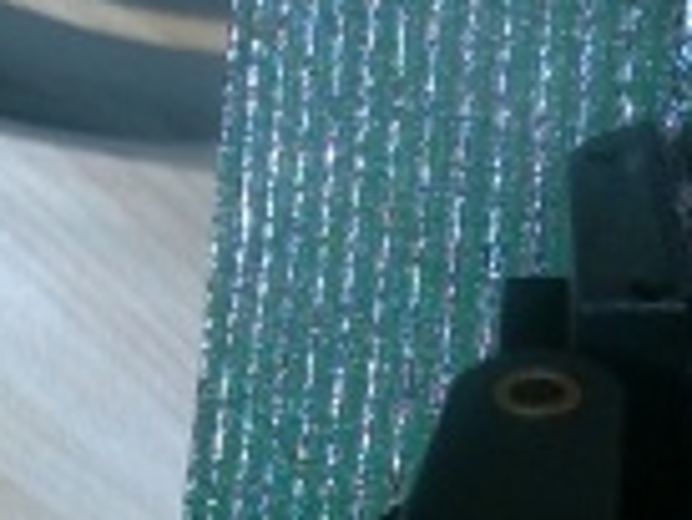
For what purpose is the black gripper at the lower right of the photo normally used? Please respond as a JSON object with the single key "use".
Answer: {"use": "grasping and holding objects"}
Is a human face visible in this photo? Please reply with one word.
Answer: No
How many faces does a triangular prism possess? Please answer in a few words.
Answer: Five faces
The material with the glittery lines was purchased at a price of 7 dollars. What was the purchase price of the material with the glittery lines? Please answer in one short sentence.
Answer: The purchase price was 7 dollars.
Give me the difference in range between the spot at (123, 214) and the sheet @ (497, 17), the first being farther.
Answer: 12.1 cm.
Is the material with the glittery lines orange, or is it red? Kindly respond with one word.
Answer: Green
